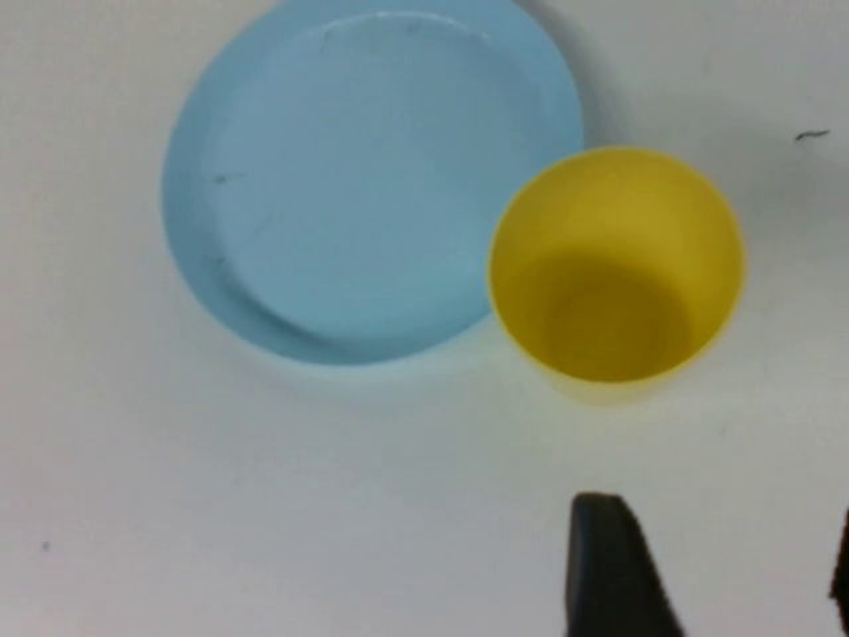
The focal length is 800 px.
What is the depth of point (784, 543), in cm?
29.9
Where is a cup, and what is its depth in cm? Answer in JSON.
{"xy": [613, 266], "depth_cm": 32.8}
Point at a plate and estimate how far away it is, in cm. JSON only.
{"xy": [360, 174], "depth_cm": 37.6}
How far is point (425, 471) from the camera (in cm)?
33.4
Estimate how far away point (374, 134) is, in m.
0.380
